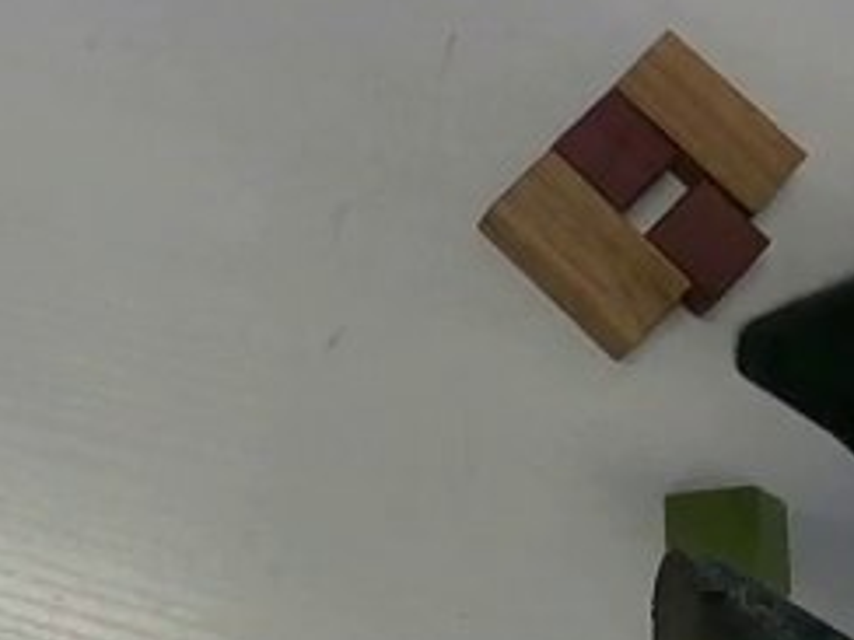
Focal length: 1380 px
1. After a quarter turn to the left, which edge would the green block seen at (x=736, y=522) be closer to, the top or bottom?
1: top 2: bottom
1
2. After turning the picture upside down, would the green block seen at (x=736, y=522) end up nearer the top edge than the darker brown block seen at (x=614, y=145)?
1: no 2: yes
2
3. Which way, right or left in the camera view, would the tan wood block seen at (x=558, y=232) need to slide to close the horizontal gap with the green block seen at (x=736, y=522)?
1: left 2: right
2
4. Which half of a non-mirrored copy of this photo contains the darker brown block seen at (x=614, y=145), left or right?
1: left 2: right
2
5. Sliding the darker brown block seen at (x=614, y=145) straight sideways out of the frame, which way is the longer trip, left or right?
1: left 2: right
1
